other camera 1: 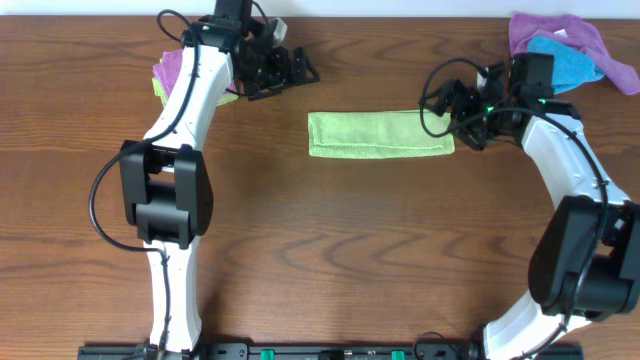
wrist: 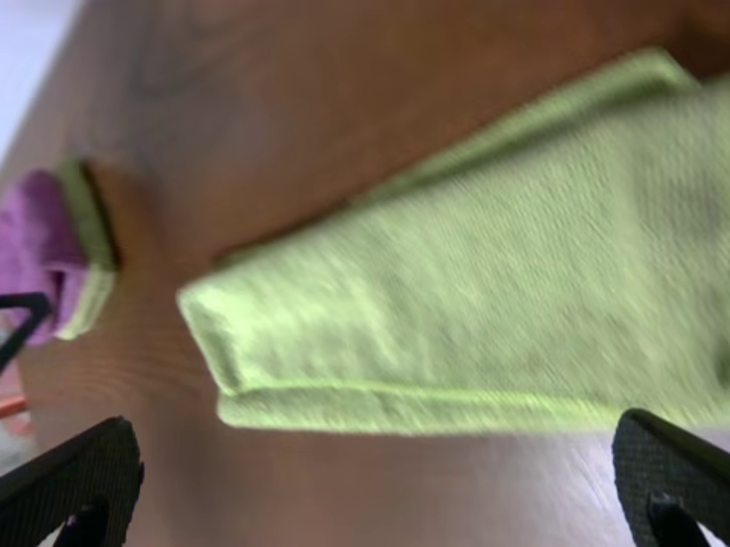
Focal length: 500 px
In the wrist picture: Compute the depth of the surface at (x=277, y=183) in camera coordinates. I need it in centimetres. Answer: 27.6
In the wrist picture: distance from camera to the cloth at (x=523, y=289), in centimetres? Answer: 16.7
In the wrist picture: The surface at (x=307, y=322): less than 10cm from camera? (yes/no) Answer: no
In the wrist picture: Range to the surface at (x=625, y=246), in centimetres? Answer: 13.9
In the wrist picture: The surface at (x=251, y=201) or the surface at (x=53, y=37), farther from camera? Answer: surface at (x=53, y=37)
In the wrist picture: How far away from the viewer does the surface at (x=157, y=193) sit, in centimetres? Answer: 37.9
